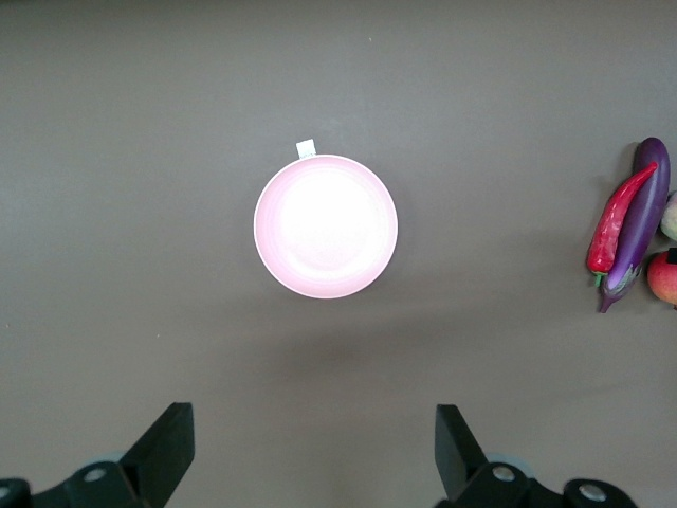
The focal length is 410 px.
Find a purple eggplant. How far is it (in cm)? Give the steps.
Location: (645, 212)
Edge pixels: (620, 299), (660, 141)
Apparent size = √((660 - 620)² + (299 - 141)²) = 163 px
Physical size ≈ 21.9 cm
Depth = focal length × physical size / apparent size = 410 × 21.9 / 163 = 55.1 cm
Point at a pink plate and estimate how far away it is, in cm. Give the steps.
Location: (325, 217)
Edge pixels: (254, 226), (397, 226)
Apparent size = 397 - 254 = 143 px
Physical size ≈ 19.8 cm
Depth = focal length × physical size / apparent size = 410 × 19.8 / 143 = 56.8 cm
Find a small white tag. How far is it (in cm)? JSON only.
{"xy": [307, 147], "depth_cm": 57.4}
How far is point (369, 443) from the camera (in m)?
0.634
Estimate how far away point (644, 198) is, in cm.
54.8
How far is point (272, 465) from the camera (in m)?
0.639
